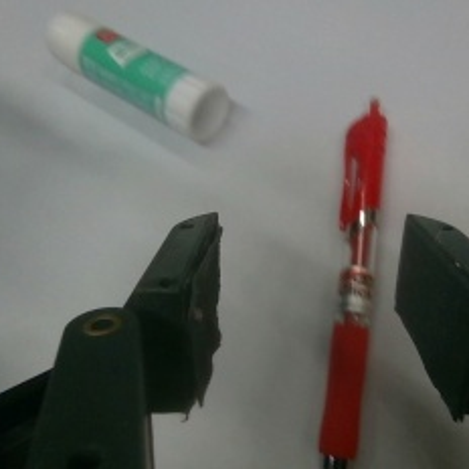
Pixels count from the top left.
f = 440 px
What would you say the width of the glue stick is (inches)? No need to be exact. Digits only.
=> 1
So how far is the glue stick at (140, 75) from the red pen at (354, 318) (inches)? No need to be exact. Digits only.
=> 5
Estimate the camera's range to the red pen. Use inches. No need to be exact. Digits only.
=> 6
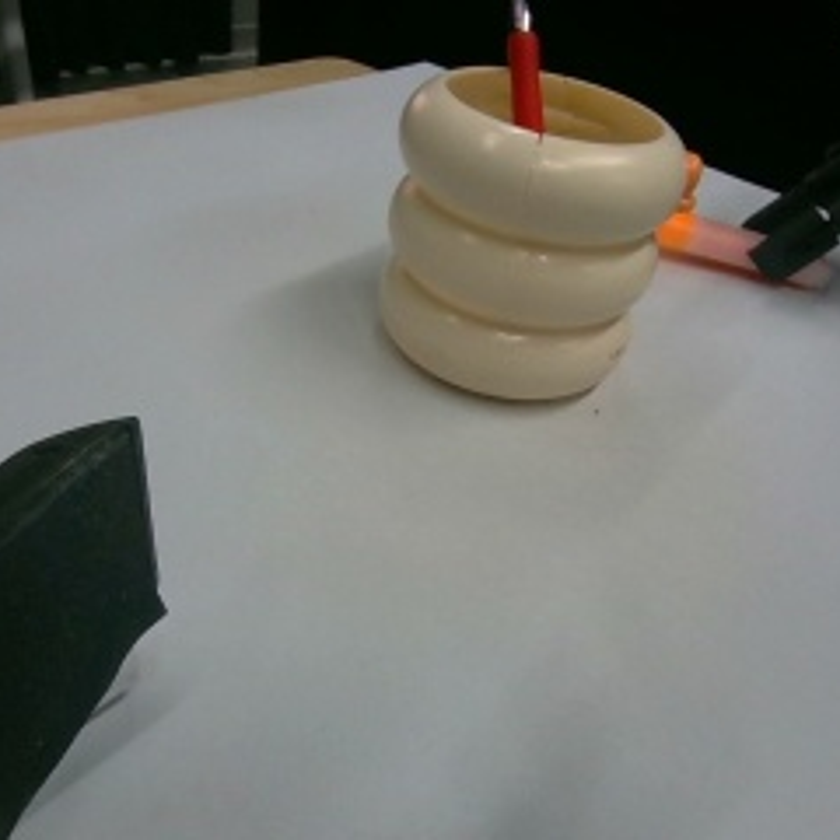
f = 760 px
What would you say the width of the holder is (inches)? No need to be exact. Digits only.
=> 4
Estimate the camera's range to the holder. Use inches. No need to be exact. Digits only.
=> 10
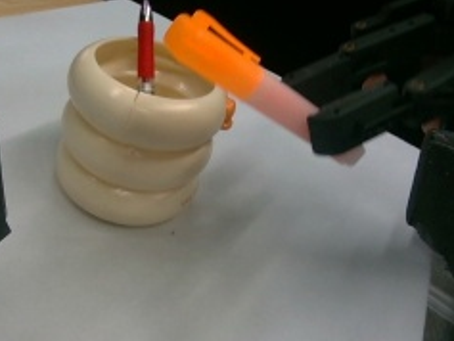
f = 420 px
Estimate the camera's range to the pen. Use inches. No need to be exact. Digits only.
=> 11
